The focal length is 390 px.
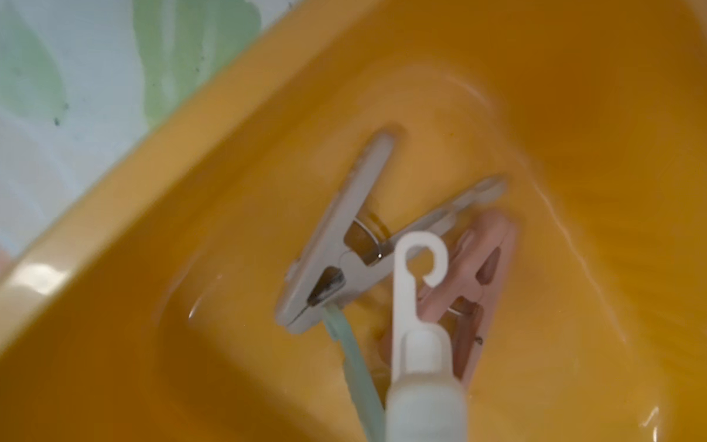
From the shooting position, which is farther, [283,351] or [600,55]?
[283,351]

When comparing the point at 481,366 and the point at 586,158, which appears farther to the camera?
the point at 481,366

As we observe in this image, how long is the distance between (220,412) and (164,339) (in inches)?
1.09

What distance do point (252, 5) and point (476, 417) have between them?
5.98 inches

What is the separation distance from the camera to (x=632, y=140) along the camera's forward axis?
0.091 m

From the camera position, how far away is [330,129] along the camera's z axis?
118mm

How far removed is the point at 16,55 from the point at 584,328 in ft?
0.638

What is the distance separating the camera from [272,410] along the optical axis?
13.1 cm

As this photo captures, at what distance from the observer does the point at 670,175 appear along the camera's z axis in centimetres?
8.8

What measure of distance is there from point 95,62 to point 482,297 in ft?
0.403

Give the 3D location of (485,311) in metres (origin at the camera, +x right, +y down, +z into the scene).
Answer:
(0.046, 0.029, 0.129)

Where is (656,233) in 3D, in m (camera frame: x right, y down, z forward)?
(0.092, 0.004, 0.105)

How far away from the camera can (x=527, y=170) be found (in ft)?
0.422

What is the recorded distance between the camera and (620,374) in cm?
15.8

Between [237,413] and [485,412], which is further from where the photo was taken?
[485,412]

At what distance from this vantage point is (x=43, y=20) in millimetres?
109

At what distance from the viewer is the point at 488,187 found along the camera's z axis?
12.7 centimetres

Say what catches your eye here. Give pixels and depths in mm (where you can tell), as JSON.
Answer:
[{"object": "white clothespin", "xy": [420, 385]}, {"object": "yellow bin", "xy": [661, 33], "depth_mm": 68}, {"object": "grey clothespin", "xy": [338, 245], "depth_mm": 116}, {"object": "pink clothespin", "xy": [471, 293], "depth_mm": 125}]
